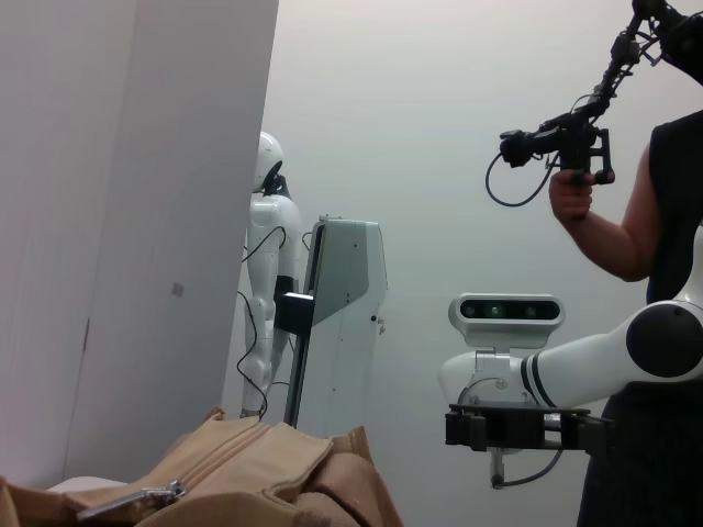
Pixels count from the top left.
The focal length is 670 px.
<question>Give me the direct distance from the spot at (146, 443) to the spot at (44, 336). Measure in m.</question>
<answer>0.33 meters</answer>
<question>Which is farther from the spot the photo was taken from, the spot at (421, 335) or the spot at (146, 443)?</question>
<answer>the spot at (421, 335)</answer>
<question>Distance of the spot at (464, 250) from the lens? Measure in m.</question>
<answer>2.82 meters</answer>
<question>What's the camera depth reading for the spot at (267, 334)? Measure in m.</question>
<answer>2.25 meters</answer>
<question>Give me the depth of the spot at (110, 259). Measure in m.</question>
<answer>0.96 meters</answer>
